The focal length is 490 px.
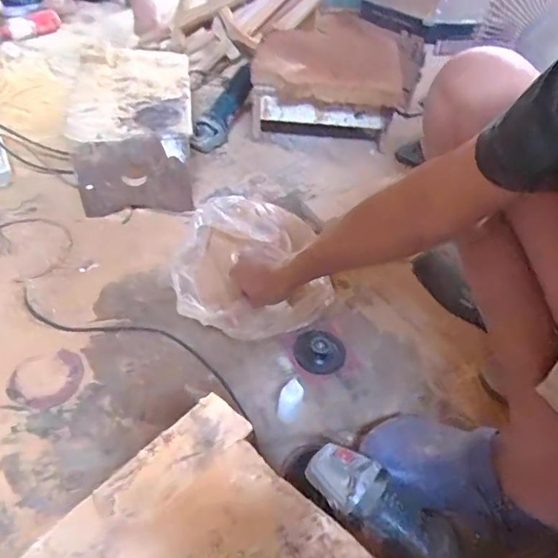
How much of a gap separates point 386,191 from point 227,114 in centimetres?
82.4

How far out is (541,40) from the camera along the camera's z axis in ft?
1.995

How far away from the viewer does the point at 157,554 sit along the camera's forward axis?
1.439 ft

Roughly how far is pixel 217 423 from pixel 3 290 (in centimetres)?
54.2

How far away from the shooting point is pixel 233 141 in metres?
1.225

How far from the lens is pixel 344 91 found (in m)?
1.157

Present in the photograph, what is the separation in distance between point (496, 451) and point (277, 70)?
89.4 cm

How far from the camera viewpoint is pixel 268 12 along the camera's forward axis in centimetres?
134.6

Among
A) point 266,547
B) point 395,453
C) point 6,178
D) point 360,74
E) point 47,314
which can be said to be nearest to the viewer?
point 266,547

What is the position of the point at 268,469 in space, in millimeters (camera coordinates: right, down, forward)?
(-11, 195, 510)

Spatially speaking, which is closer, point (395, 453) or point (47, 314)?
point (395, 453)

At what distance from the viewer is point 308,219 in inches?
39.83

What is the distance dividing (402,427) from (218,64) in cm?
123.1

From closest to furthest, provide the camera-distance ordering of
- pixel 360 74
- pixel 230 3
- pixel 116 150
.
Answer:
1. pixel 116 150
2. pixel 360 74
3. pixel 230 3

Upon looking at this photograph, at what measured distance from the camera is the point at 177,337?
80.9cm

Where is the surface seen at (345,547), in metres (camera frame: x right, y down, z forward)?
(0.061, 0.246, 0.462)

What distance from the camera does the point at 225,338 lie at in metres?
0.804

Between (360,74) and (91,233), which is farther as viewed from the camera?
(360,74)

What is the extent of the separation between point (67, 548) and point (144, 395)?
0.291m

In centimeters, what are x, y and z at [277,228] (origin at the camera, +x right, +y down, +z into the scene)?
(-0.3, -9.4, 91.6)

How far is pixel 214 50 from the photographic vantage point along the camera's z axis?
1.468 meters

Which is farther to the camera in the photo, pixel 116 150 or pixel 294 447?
pixel 116 150

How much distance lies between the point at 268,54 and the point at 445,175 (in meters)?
0.828
